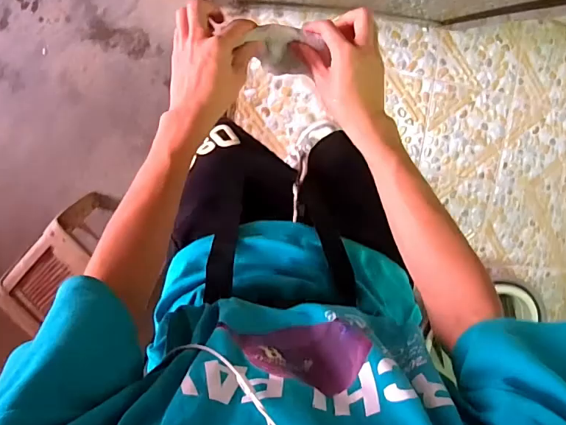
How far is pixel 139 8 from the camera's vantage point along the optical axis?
3.804 feet

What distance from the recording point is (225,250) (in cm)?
54.2

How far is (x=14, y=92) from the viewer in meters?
1.196

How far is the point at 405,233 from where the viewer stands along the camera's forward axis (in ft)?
1.452

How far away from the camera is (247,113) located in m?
1.265

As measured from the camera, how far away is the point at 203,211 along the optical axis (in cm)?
63.4

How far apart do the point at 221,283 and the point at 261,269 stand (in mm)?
55

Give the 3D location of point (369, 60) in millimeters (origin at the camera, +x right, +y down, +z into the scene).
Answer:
(95, -162, 463)

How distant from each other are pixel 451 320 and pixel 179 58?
392 mm

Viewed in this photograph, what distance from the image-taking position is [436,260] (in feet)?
1.368

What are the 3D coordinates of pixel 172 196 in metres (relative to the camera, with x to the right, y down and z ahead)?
(-0.111, -0.016, 0.443)

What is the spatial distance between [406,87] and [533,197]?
0.593 meters

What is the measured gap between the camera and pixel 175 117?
45.3cm

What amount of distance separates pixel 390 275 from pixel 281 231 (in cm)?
15.7

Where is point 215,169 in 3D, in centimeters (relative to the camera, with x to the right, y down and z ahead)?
(-10.8, -6.8, 72.0)

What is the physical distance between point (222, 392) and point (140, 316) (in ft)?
0.556

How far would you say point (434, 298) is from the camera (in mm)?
424
